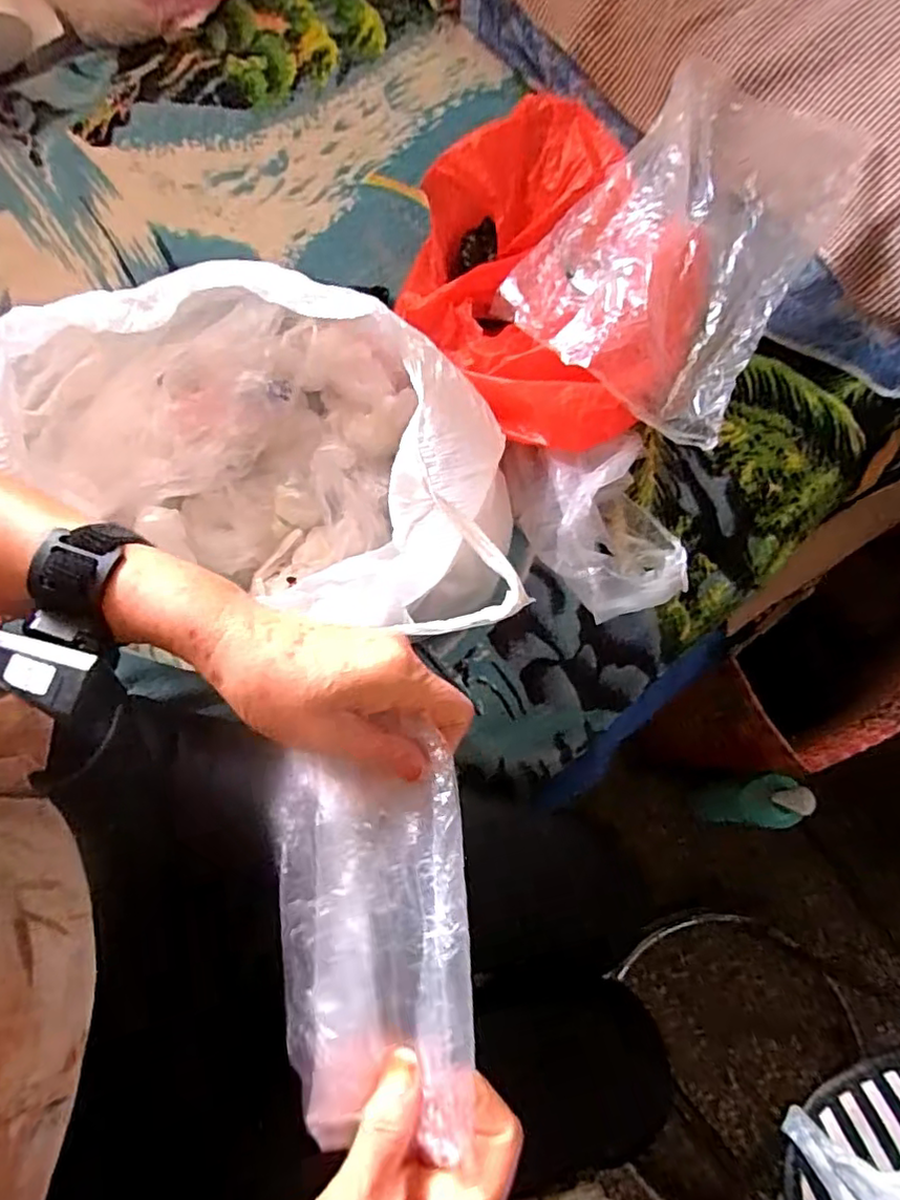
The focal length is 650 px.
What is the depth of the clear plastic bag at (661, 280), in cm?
52.9
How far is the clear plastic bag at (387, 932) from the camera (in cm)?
30.4
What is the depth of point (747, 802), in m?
0.803
